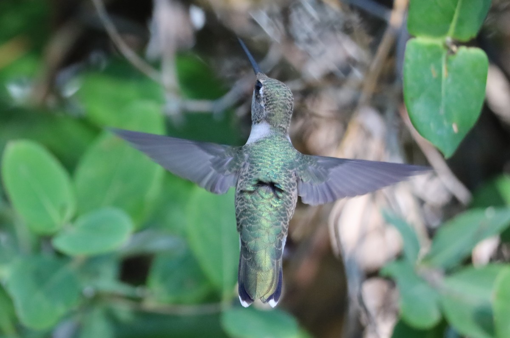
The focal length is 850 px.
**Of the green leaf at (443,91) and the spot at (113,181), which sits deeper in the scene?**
spot at (113,181)

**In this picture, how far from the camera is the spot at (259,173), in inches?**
12.5

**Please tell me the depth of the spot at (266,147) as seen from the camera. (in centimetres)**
32.1

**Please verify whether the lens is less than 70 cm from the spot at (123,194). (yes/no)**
Yes.

